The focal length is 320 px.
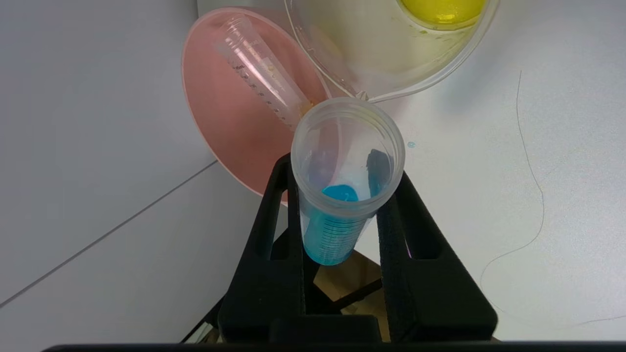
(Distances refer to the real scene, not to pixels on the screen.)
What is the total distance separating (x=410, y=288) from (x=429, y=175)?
207 millimetres

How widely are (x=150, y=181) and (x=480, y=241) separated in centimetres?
34.7

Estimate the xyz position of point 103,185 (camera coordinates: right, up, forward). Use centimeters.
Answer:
(-20.5, -1.2, 31.2)

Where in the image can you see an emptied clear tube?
[258, 80]

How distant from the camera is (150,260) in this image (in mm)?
432

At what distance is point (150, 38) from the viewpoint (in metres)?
0.279

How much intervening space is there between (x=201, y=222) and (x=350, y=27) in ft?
1.249

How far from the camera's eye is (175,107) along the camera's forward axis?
1.121 feet

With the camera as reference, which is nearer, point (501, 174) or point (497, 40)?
point (497, 40)

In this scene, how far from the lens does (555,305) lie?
25.7 centimetres

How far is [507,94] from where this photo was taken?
0.198 metres

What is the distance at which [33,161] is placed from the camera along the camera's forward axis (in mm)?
246

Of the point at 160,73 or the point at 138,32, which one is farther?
the point at 160,73

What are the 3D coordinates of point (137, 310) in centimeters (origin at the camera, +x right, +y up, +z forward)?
(-25.2, -20.0, 45.7)

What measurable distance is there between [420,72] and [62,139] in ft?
0.941

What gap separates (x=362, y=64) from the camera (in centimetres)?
24.5

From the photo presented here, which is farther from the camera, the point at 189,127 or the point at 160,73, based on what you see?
the point at 189,127

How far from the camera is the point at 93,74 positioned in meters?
0.252
